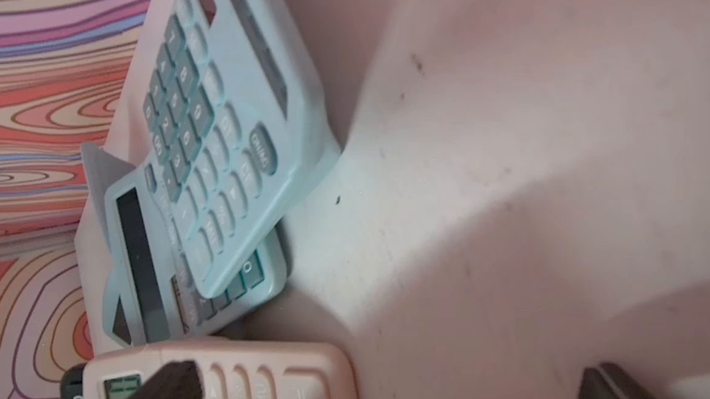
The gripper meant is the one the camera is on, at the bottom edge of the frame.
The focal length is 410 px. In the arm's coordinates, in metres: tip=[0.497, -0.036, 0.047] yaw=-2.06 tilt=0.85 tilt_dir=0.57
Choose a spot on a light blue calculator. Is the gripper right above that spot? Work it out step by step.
Light blue calculator: at (244, 149)
Where the gripper would land: (486, 332)
Offset right in the picture ≈ -0.095 m
Offset up in the picture ≈ 0.047 m
Picture right, in the arm's axes = (cos(yaw), sin(yaw)) = (cos(-2.06), sin(-2.06)) = (-0.470, -0.883)
Picture up, in the arm's axes = (-sin(yaw), cos(yaw)) = (0.883, -0.470)
Move = offset right × picture right + offset up × picture up = -0.095 × (-0.470, -0.883) + 0.047 × (0.883, -0.470) = (0.086, 0.062) m
Target = tip + move = (0.497, -0.036) + (0.086, 0.062) = (0.583, 0.026) m
Length of the move = √(0.086² + 0.062²) = 0.106 m
Lined up (within 0.02 m)? 0.106 ≥ 0.02, so no
